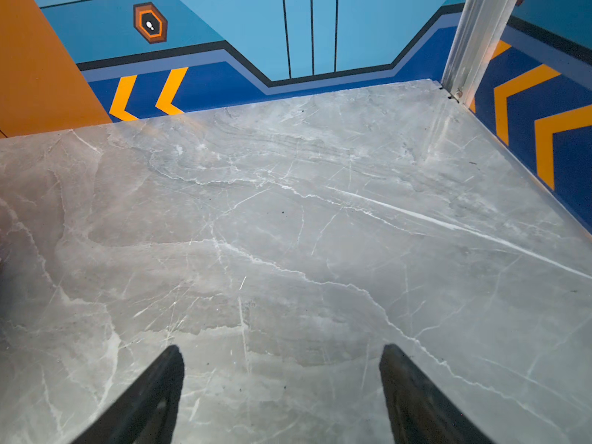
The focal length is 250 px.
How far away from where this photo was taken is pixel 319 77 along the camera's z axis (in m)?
0.407

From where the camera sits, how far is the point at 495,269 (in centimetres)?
20.1

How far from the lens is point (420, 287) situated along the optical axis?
0.197 metres

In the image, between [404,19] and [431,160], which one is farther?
[404,19]

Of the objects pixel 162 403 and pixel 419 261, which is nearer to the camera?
pixel 162 403

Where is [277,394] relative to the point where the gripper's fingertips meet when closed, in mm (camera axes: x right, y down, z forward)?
(-9, 54, 66)

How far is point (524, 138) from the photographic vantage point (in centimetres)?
32.2

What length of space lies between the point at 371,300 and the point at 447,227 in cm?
9.9

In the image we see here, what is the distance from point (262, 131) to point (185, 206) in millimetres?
147

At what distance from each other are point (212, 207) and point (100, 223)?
126 mm

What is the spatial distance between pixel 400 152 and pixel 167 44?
0.358 metres

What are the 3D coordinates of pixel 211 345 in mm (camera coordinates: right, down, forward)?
(-63, 84, 182)

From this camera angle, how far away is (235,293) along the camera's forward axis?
0.205 metres

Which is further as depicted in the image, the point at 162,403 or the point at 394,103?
the point at 394,103

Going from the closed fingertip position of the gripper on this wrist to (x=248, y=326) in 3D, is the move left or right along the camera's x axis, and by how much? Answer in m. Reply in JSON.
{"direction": "left", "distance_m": 0.033}

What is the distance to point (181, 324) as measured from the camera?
192 mm

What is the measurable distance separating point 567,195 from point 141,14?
56.1 cm

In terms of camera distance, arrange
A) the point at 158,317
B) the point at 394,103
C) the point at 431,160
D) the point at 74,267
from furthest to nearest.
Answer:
1. the point at 394,103
2. the point at 431,160
3. the point at 74,267
4. the point at 158,317

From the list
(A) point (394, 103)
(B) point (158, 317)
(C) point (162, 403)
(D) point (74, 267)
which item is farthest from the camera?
(A) point (394, 103)

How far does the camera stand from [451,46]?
0.387m

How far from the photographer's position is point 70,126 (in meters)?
0.426

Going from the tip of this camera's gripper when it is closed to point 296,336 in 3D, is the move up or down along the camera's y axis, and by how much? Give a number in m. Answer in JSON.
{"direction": "down", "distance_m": 0.028}

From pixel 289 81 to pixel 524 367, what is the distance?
0.417 m

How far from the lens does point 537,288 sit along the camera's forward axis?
19.0 cm

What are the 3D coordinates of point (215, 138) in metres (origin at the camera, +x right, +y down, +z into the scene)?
(-0.113, -0.108, 0.343)

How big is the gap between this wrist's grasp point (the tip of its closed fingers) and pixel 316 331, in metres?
0.092

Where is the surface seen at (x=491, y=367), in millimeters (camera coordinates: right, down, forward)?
(122, 85, 163)
